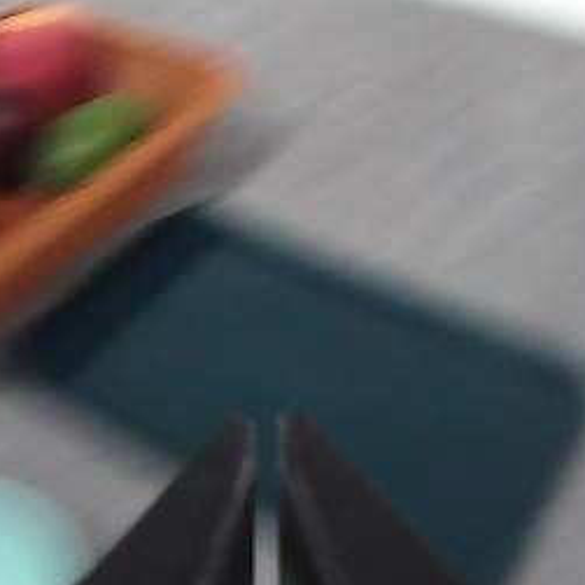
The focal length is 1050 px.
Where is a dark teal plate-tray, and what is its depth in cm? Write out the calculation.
Position in the image: (208, 322)
Edges: (77, 292), (552, 484)
Apparent size = √((552 − 77)² + (484 − 292)²) = 512 px
True size ≈ 26.3 cm
Depth = focal length × true size / apparent size = 1050 × 26.3 / 512 = 53.9 cm
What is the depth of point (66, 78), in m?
0.657
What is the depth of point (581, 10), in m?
0.831
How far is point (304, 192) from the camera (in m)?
0.656
